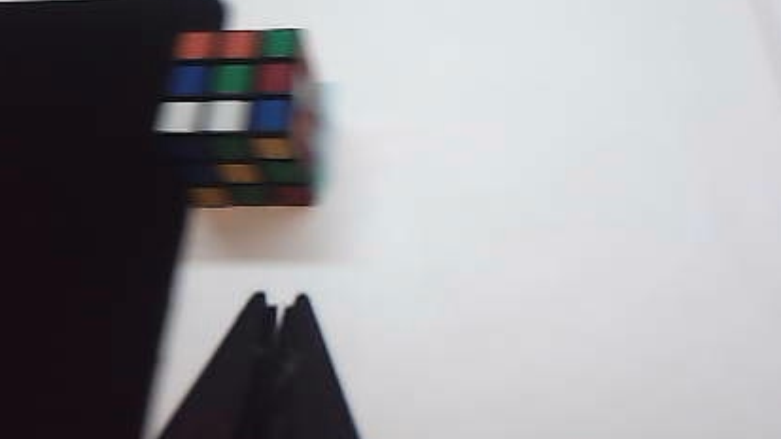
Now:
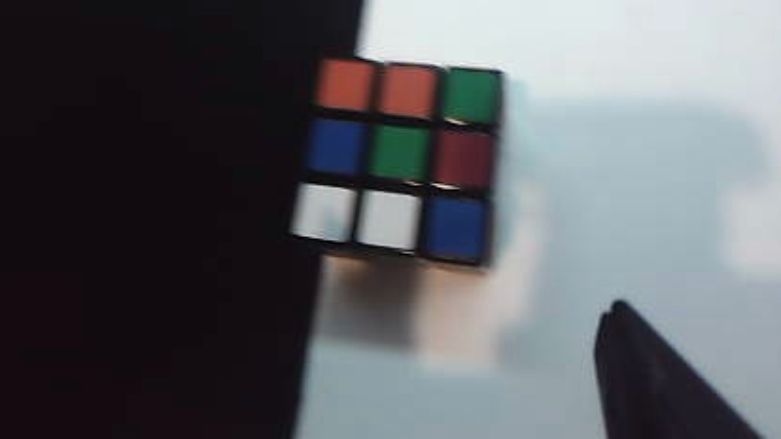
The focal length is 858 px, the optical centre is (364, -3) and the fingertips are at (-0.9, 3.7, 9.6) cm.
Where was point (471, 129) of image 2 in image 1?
[284, 61]
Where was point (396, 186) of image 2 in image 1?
[231, 97]
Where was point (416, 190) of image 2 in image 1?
[245, 97]
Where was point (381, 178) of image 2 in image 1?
[220, 94]
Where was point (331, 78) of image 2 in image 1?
[185, 43]
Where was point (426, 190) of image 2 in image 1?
[252, 97]
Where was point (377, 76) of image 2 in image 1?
[217, 38]
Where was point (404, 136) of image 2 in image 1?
[236, 70]
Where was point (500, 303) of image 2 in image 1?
[322, 222]
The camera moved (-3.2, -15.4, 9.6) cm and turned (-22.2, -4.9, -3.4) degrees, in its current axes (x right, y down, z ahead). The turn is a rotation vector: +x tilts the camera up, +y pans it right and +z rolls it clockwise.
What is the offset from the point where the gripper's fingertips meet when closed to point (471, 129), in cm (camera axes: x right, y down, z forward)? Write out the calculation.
Same point in image 1: (284, 61)
Lens distortion: small
Corrected for the turn = (284, 61) rotated by (22.2, 4.9, 3.4) degrees = (363, -283)
Shift in y = -283 - 129 = -412 px
Pixels from centre = -283 - (-3) = -280 px
Depth = (focal length * move down - pixels from centre * move ahead) / shift = (858 * (-15.4) - (-280) * 9.6) / (-412) = (-13213.2 - (-2688)) / (-412) = -10525.2 / (-412) = 25.5 cm
Right of the camera = (x - centre x) * depth / focal length = (471 - 364) * 25.5 / 858 = 3.2 cm
Down from the camera = (y - centre y) * depth / focal length = (129 - (-3)) * 25.5 / 858 = 3.9 cm
From the fingertips = (right, down, depth) - fingertips = (3.2, 3.9, 25.5) - (-0.9, 3.7, 9.6) = (4.1, 0.2, 15.9) cm
Between the fingers? no
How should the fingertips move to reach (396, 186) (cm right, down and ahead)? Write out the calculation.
Same point in image 1: (231, 97)
Lens distortion: small
Corrected for the turn = (231, 97) rotated by (22.2, 4.9, 3.4) degrees = (307, -247)
Shift in y = -247 - 186 = -433 px
Pixels from centre = -247 - (-3) = -244 px
Depth = (focal length * move down - pixels from centre * move ahead) / shift = (858 * (-15.4) - (-244) * 9.6) / (-433) = (-13213.2 - (-2342.4)) / (-433) = -10870.8 / (-433) = 25.1 cm
Right of the camera = (x - centre x) * depth / focal length = (396 - 364) * 25.1 / 858 = 0.9 cm
Down from the camera = (y - centre y) * depth / focal length = (186 - (-3)) * 25.1 / 858 = 5.5 cm
From the fingertips = (right, down, depth) - fingertips = (0.9, 5.5, 25.1) - (-0.9, 3.7, 9.6) = (1.8, 1.8, 15.5) cm
Between the fingers? no
